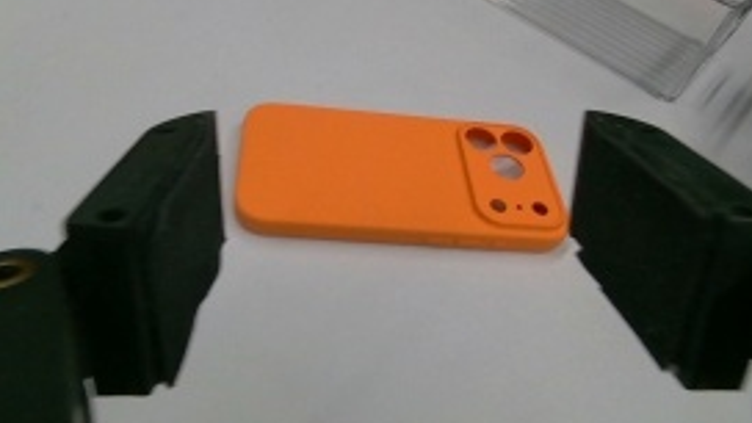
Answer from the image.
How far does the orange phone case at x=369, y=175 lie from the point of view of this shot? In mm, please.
277 mm
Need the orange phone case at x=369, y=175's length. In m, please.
0.151 m
